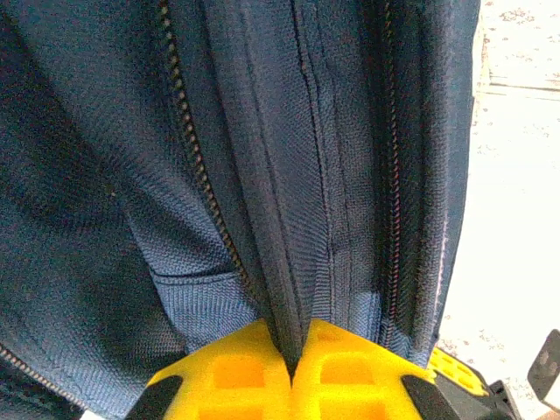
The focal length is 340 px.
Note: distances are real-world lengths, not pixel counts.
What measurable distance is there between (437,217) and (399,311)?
3.3 centimetres

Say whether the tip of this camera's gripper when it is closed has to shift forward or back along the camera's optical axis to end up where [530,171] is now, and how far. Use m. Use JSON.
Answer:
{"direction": "forward", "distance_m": 0.549}

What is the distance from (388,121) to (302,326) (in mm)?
54

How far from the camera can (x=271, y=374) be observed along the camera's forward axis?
6.4 cm

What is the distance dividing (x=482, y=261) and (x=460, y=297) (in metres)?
0.081

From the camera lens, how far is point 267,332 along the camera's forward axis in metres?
0.080

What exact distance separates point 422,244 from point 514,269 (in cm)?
66.4

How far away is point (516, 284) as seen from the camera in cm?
61.8

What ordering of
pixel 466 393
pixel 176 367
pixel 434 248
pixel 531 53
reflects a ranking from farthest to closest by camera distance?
pixel 531 53 > pixel 466 393 > pixel 434 248 > pixel 176 367

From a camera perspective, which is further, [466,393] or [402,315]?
[466,393]

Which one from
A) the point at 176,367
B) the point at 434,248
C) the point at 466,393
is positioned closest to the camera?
the point at 176,367

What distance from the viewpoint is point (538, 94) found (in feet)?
2.154

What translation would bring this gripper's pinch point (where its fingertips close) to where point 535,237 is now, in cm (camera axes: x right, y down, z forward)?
(45.5, 1.4, 52.3)

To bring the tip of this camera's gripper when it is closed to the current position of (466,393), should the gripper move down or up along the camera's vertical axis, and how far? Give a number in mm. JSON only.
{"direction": "down", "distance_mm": 78}

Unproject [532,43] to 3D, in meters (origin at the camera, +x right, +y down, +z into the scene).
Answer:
(0.399, -0.269, 0.546)

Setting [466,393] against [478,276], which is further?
[478,276]

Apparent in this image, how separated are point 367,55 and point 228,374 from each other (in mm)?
78

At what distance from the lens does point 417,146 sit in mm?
84

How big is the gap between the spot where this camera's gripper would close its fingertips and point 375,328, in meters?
0.034

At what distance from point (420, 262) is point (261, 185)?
0.055 m

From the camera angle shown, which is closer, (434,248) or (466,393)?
(434,248)

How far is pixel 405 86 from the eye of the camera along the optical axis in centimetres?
8.0

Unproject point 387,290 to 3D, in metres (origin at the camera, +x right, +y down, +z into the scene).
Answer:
(0.031, 0.025, 0.105)

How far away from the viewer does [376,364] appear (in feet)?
0.218

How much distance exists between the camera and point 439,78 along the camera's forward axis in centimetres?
7.7

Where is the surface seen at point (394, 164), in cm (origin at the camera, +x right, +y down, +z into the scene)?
(2.8, -1.2, 8.9)

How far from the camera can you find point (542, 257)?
605 millimetres
